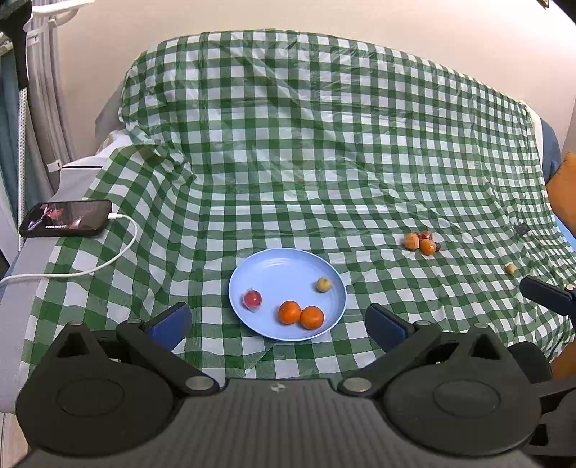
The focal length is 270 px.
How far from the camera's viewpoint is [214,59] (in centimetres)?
57.3

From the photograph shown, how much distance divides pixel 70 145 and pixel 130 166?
0.626 metres

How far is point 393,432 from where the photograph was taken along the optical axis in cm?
4.1

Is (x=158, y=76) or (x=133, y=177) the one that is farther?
(x=158, y=76)

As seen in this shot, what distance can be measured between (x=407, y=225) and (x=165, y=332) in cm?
67.4

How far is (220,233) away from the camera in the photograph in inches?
22.60

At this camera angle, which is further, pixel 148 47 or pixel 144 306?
pixel 148 47

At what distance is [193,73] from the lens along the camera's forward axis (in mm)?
576

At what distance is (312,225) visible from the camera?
0.617 metres

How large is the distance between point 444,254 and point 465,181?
0.376 meters

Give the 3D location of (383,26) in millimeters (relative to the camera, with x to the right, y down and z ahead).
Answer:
(346, -716, 634)

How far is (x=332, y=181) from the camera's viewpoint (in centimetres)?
72.2

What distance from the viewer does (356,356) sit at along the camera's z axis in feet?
1.237

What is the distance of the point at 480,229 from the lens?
659 mm

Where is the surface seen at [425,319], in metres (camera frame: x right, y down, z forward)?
(0.271, 0.149, 0.433)

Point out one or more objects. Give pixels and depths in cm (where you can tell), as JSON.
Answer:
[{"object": "light blue plate", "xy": [284, 274], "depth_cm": 49.6}, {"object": "lone yellow fruit", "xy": [510, 268]}, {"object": "small yellow fruit", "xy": [323, 284], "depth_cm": 46.4}, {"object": "small red fruit", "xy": [253, 299], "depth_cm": 42.5}, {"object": "white cable", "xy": [113, 260]}, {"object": "phone", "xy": [67, 218], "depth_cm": 30.5}]

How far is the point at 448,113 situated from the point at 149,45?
1028 mm

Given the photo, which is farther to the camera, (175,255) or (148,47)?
(148,47)
